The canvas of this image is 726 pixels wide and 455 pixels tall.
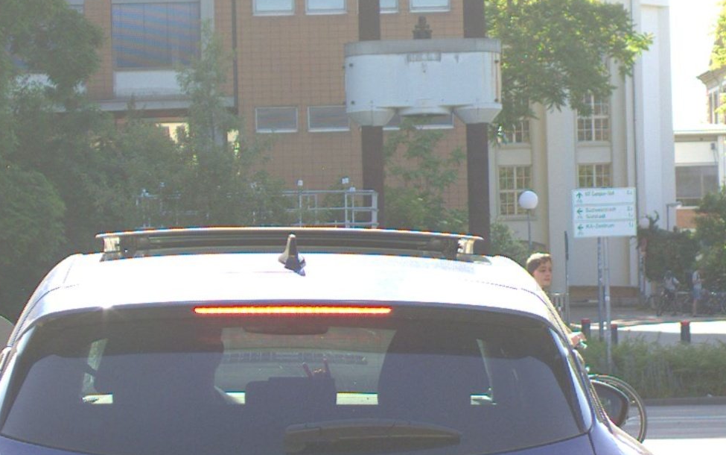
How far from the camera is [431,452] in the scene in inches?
193

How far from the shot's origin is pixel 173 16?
7987cm

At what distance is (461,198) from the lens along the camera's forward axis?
211 ft

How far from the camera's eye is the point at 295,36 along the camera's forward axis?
7968 centimetres

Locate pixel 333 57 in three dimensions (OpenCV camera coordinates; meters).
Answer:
(-0.93, -5.28, 79.70)

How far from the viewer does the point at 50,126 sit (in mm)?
63225

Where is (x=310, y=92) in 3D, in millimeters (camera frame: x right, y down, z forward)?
(-1652, -4162, 79664)

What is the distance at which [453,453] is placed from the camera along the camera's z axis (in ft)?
16.4

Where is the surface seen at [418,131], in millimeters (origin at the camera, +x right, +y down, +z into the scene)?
(1474, -2507, 67436)

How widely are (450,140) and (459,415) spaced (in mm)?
63560

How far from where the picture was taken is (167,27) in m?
79.8

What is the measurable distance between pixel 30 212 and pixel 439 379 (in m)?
48.9

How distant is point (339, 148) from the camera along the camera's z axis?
79.6 m

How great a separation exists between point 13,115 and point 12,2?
2.88 m

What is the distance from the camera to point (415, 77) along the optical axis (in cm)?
5800
